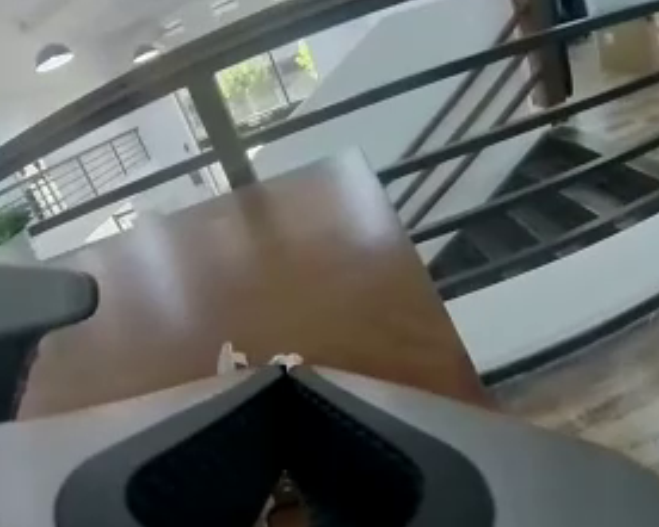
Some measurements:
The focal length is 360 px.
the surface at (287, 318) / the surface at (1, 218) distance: 575 millimetres
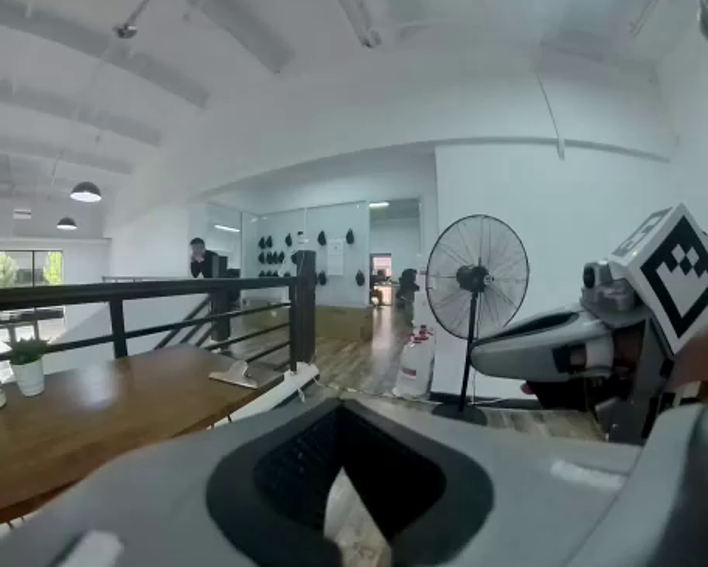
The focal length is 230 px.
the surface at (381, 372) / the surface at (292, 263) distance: 2720 millimetres
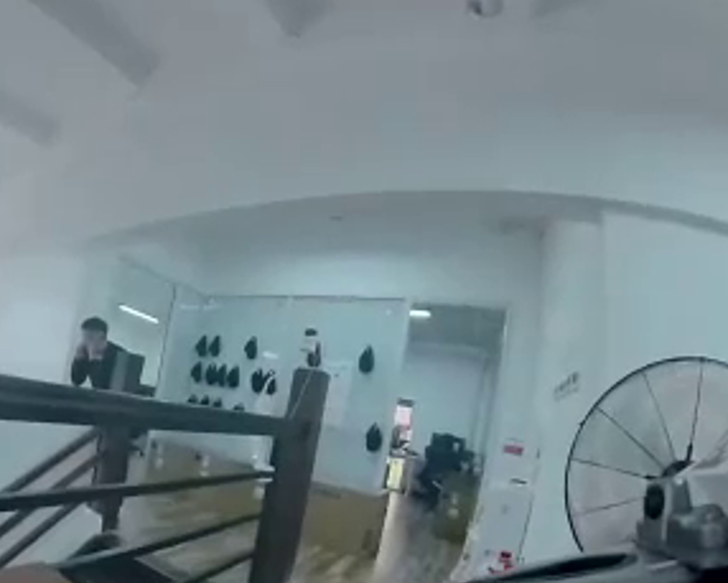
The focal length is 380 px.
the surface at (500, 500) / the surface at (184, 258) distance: 3731 millimetres
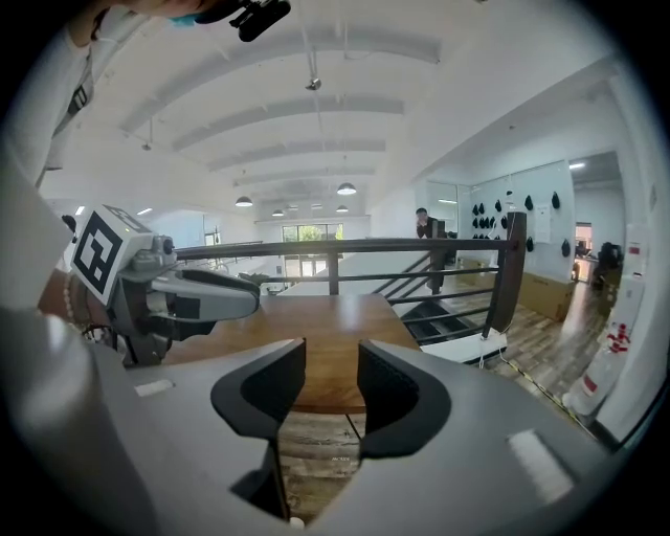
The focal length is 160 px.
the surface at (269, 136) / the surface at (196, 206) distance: 3291 millimetres
